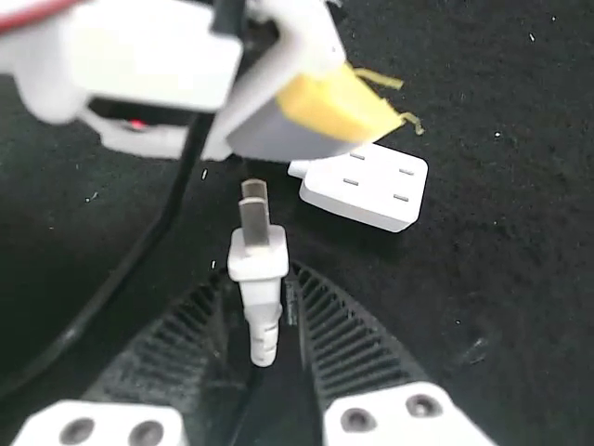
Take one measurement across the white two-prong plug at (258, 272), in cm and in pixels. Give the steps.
Physical span ≈ 1.6 cm
Edge pixels: (228, 272), (288, 272)
Apparent span = 288 - 228 = 60 px
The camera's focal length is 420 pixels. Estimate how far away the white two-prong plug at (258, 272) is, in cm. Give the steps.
Distance from the camera = focal length · physical span / apparent span = 420 · 1.6 / 60 = 11.2 cm
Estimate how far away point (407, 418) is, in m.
0.074
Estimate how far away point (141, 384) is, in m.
0.083
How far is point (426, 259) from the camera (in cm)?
18.6
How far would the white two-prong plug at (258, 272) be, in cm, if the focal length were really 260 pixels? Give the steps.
Distance from the camera = focal length · physical span / apparent span = 260 · 1.6 / 60 = 6.9 cm
